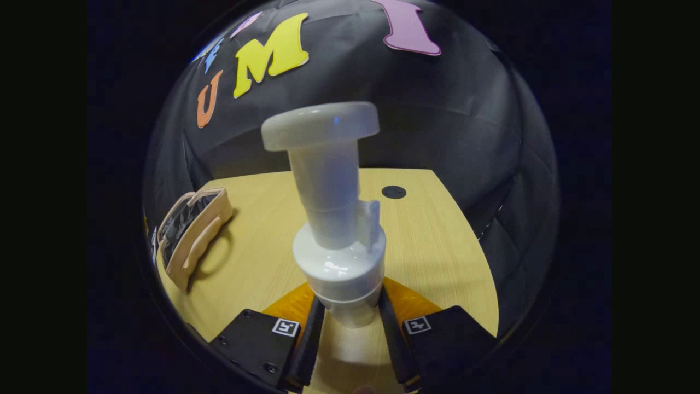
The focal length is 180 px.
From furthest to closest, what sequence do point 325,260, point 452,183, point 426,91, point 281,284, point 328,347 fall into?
point 452,183
point 426,91
point 281,284
point 328,347
point 325,260

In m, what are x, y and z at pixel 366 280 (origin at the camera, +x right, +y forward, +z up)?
(0.009, 0.080, -0.036)

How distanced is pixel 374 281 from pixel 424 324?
39 mm

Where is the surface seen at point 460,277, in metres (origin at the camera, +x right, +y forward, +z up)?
(0.170, 0.216, -0.110)

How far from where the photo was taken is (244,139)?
1.860 ft

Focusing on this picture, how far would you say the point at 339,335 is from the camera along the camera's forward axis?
6.49 inches

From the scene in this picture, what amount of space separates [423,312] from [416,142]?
1.846 ft

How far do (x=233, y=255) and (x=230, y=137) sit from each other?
56.4 centimetres

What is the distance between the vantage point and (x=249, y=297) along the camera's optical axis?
22.5 cm

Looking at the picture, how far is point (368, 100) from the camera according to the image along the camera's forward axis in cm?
43.2

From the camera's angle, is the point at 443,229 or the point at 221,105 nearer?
the point at 443,229

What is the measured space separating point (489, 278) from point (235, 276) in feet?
1.42

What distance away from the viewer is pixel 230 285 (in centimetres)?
24.4

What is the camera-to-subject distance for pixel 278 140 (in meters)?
0.05

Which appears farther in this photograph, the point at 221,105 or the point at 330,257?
the point at 221,105

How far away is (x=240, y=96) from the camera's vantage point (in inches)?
16.95

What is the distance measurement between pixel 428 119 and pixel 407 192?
0.957ft

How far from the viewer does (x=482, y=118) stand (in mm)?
386

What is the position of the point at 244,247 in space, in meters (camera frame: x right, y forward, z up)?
(-0.213, 0.321, -0.079)

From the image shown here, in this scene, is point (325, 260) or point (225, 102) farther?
point (225, 102)

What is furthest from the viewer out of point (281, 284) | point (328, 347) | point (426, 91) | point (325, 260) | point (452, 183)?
point (452, 183)

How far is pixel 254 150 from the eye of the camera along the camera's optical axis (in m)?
0.60

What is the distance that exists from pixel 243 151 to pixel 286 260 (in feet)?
1.92
